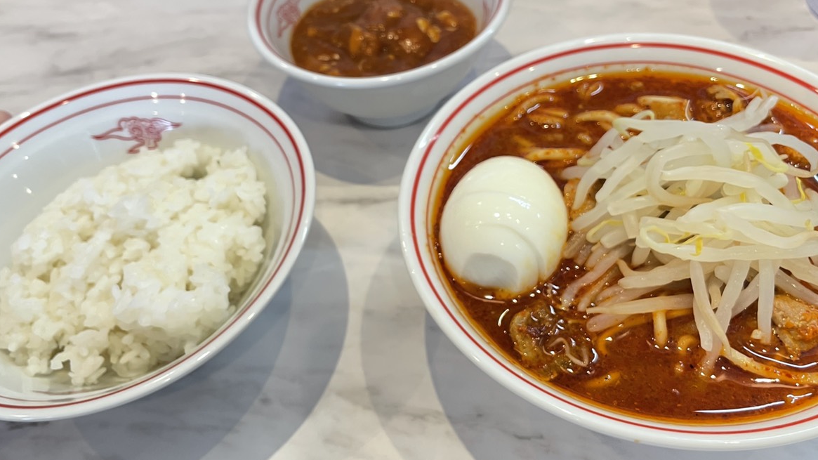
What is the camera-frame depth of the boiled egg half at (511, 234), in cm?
27.8
